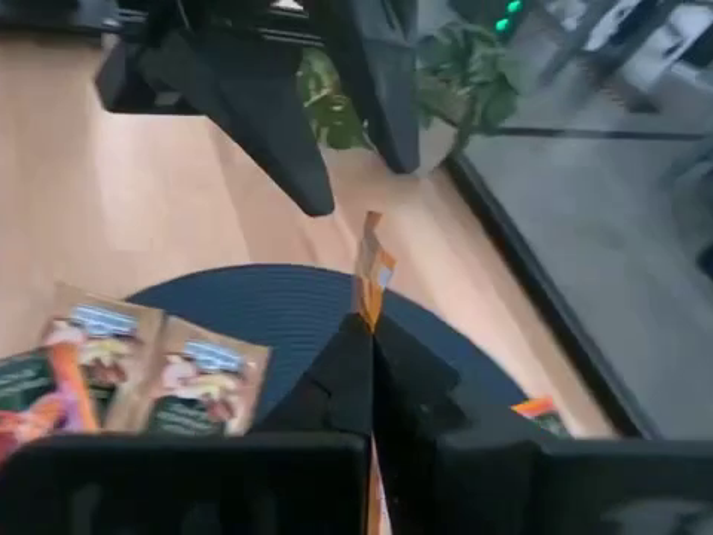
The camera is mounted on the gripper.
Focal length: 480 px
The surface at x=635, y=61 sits 3.613 metres from the camera.
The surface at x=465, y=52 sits 0.421 metres from the camera.
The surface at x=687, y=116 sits 3.387 metres from the camera.
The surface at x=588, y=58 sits 3.538 metres from the camera.
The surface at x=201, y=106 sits 0.165 metres from the camera.
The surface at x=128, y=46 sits 0.177 metres from the camera.
